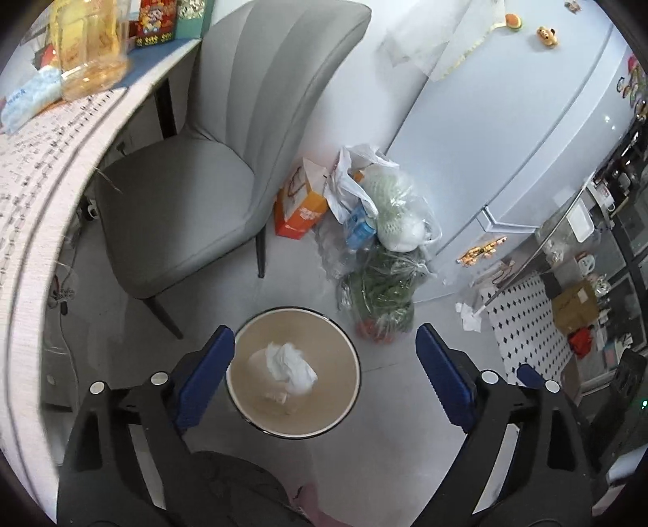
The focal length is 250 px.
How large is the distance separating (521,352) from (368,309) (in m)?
1.23

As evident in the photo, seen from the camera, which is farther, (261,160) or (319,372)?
(319,372)

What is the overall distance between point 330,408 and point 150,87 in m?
0.61

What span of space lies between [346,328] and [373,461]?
0.54 metres

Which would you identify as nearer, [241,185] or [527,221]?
[241,185]

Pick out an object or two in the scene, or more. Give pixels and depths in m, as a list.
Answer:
- pale floor (397,426): 0.770 m
- white fridge (506,142): 0.457 m
- grey chair (211,174): 0.535 m
- orange box (300,203): 0.880 m
- patterned mat (527,320): 1.291 m
- crumpled white tissue (293,367): 0.573 m

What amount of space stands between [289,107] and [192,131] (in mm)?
437

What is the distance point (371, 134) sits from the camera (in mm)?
883

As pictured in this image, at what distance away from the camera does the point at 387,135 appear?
35.31 inches

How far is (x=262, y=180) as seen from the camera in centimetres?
45.0

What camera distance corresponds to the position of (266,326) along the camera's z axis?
1.551 ft

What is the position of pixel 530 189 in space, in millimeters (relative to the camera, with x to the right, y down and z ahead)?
(508, -173, 435)

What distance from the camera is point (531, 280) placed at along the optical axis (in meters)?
1.57

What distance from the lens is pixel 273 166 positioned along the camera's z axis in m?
0.41

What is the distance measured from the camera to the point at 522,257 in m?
1.07

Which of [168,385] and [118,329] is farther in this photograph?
[118,329]

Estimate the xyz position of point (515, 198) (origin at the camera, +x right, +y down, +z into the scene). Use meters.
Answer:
(0.485, -0.156, 0.476)

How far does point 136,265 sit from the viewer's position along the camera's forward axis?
37.6 cm
